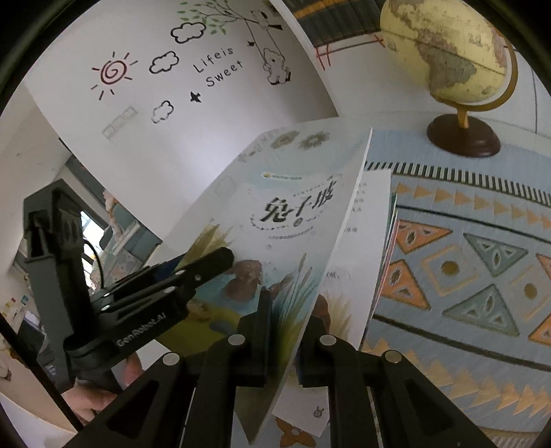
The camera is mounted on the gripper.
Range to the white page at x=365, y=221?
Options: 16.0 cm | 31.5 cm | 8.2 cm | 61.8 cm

16.0 cm

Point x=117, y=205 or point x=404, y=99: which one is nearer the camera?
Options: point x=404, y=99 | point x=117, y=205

point x=404, y=99

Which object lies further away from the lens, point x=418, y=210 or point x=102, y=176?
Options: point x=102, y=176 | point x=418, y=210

point x=102, y=176

